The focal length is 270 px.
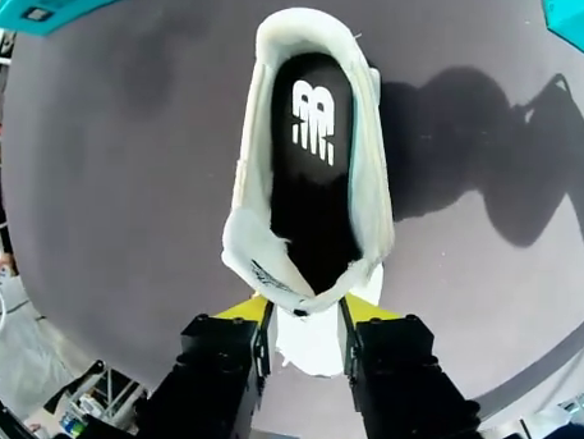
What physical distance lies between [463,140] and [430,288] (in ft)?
0.480

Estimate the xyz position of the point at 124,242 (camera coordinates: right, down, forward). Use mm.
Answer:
(-212, 34, 294)

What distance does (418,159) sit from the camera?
20.8cm

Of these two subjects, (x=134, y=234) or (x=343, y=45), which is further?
(x=134, y=234)

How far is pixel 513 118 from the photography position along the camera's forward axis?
176 mm

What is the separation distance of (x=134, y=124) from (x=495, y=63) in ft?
1.233

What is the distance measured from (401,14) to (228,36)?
16.2cm

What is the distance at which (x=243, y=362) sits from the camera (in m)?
0.076

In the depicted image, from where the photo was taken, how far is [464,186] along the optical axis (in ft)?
0.674

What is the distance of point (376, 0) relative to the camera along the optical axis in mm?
172

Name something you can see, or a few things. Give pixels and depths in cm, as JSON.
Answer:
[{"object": "black insole", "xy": [313, 173], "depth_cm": 18.8}]

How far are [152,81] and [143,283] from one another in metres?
0.243

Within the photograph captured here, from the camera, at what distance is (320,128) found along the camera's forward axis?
7.02 inches

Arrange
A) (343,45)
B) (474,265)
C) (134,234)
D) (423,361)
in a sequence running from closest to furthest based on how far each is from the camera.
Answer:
(423,361)
(343,45)
(474,265)
(134,234)

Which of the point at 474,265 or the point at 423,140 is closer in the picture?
the point at 423,140

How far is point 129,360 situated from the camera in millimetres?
380

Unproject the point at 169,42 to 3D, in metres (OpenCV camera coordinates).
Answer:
(-0.133, -0.179, 0.215)

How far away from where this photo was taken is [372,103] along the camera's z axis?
0.403 feet
